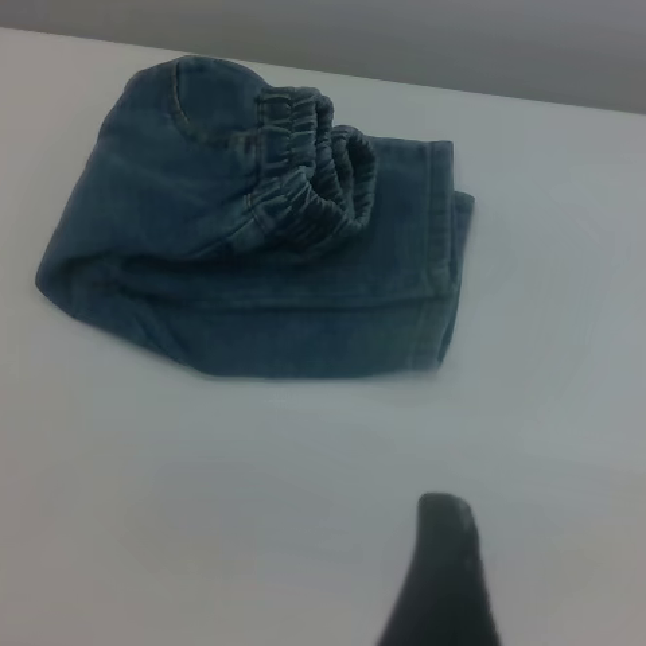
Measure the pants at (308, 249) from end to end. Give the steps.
Actual span ≈ 29.6 cm
Edge pixels: (87, 163), (457, 308)
Apparent span = √((457 - 87)² + (308 - 163)²) = 397 px
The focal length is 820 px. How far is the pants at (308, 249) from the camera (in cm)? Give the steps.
Depth = focal length · actual span / apparent span = 820 · 29.6 / 397 = 61.1 cm
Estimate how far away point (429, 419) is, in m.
0.540
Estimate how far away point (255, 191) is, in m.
0.565
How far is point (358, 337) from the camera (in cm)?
57.5
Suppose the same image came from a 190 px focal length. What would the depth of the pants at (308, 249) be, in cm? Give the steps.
Depth = focal length · actual span / apparent span = 190 · 29.6 / 397 = 14.2 cm
